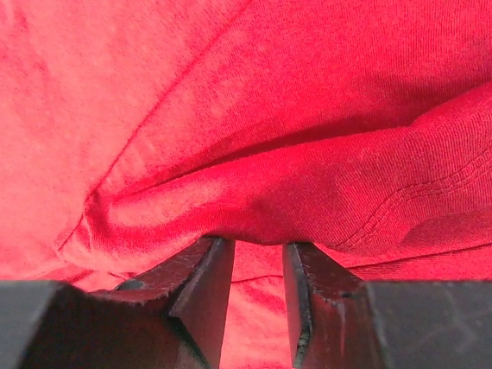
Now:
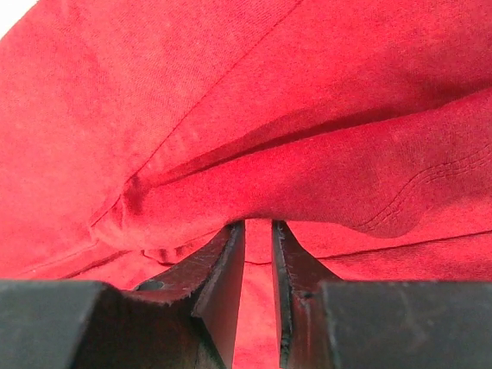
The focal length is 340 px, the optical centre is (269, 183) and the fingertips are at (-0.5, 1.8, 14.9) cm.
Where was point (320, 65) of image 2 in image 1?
[279, 68]
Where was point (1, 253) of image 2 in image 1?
out of view
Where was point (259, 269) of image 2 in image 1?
[233, 287]
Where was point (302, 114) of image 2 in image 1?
[265, 123]
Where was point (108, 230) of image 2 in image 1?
[77, 252]
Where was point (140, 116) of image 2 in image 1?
[93, 127]
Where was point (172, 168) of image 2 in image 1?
[132, 182]
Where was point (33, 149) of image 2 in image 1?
out of view
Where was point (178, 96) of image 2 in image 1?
[129, 105]
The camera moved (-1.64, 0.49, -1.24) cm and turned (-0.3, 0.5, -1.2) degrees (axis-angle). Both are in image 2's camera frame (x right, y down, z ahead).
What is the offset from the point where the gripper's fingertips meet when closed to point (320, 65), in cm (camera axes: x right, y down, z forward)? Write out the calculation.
Match in image 1: (279, 68)
Lens distortion: small
With the camera's turn undone = (279, 68) rotated by (0.3, -0.5, 1.2) degrees = (278, 66)
Shift in x = 278 - 320 = -42 px
Pixels from centre = 278 - 269 = 9 px
Depth = (focal length × move right - pixels from centre × move ahead) / shift = (340 × (-1.64) - 9 × (-1.24)) / (-42) = (-557.6 - (-11.16)) / (-42) = -546.44 / (-42) = 13.0 cm
Right of the camera = (x - centre x) × depth / focal length = (320 - 269) × 13.0 / 340 = 1.9 cm
Down from the camera = (y - centre y) × depth / focal length = (65 - 183) × 13.0 / 340 = -4.5 cm
Offset = (right, down, depth) - fingertips = (1.9, -4.5, 13.0) - (-0.5, 1.8, 14.9) = (2.4, -6.3, -1.9) cm
Between the fingers? no
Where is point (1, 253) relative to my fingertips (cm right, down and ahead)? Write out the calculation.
Match in image 1: out of view, so can't triangulate
Estimated depth ≈ 23.2 cm
Right of the camera ≈ -18.5 cm
Down from the camera ≈ 4.9 cm
Offset = (right, down, depth) - fingertips = (-18.5, 4.9, 23.2) - (-0.5, 1.8, 14.9) = (-18.0, 3.1, 8.3) cm
Between the fingers? no
